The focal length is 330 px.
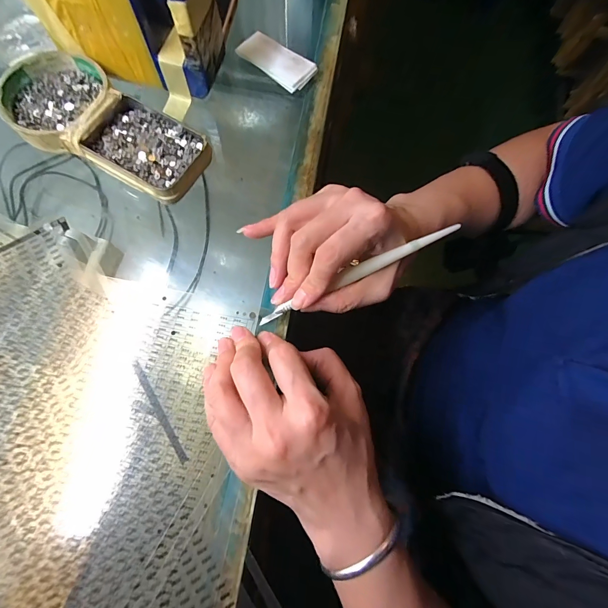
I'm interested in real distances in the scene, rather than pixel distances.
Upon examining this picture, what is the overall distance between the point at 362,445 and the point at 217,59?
1.063ft

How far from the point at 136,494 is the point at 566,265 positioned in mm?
321

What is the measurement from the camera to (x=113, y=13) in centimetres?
23.5

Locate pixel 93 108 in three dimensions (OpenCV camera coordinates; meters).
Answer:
(-0.163, -0.151, 0.253)

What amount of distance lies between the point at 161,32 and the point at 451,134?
6.524 ft

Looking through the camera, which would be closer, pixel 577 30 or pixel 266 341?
pixel 266 341

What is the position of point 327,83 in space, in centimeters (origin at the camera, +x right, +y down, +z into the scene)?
(2.2, -20.6, 30.4)

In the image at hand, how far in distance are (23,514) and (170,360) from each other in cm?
11.9

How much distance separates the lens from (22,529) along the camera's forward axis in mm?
193

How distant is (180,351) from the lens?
22.5 centimetres

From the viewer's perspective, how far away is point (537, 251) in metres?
0.264

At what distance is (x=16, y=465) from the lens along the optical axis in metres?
0.202

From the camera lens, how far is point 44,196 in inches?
17.50

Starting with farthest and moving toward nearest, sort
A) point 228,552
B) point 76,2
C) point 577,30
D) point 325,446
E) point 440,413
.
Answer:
point 577,30
point 440,413
point 76,2
point 228,552
point 325,446

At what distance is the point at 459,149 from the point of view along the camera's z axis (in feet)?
6.240

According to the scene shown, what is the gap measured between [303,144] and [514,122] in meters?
2.017

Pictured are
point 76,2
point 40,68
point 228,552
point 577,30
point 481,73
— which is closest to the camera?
point 228,552

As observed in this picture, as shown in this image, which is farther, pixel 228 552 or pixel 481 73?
pixel 481 73

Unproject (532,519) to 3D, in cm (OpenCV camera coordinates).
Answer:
(13.0, 12.3, 18.6)

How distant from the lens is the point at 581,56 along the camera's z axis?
104.5 centimetres

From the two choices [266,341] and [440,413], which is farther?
[440,413]

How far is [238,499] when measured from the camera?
0.684ft

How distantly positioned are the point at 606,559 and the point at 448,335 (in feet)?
0.881
